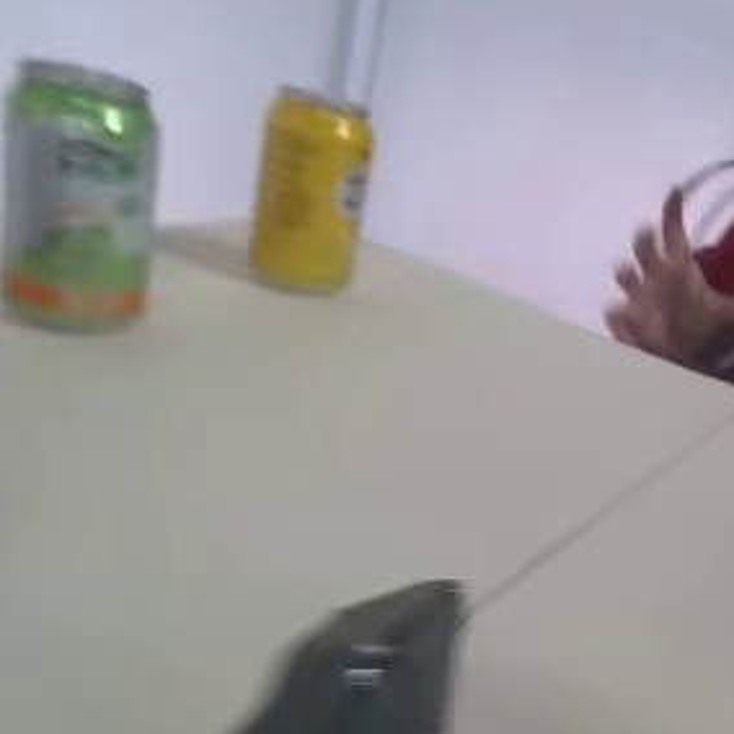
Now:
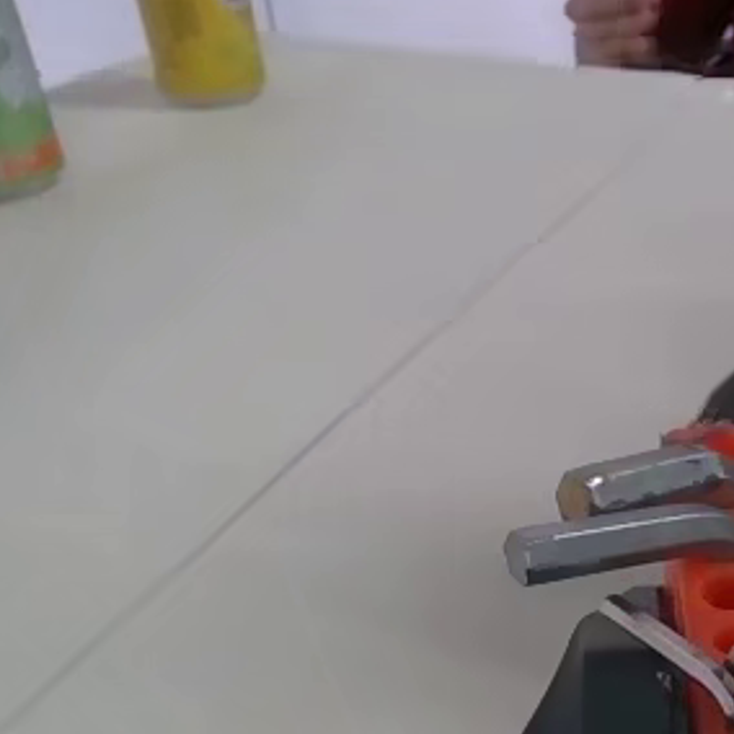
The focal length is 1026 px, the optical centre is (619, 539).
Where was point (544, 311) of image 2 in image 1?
[589, 599]
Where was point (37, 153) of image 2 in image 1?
[124, 298]
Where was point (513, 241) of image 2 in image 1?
[565, 514]
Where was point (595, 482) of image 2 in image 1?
moved
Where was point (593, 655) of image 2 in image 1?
on the gripper
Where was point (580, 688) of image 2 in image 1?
on the gripper
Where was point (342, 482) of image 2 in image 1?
out of view
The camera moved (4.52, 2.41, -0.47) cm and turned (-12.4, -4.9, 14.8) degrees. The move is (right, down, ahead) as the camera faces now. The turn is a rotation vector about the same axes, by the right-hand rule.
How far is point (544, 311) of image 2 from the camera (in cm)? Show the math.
Same point in image 1: (589, 599)
Lens distortion: small
With the camera's turn undone = (589, 599) rotated by (12.4, 4.9, -14.8) degrees = (664, 372)
Disparity in x = 664 - 544 = 120 px
Pixels from centre = 664 - 619 = 45 px
Depth = (focal length * move right - pixels from centre * move ahead) / disparity = (1026 * 4.52 - 45 * (-0.47)) / 120 = (4637.52 - (-21.15)) / 120 = 4658.67 / 120 = 38.8 cm
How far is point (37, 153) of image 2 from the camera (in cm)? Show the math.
Same point in image 1: (124, 298)
Lens distortion: too large to triangulate
Estimated depth: about 47.1 cm
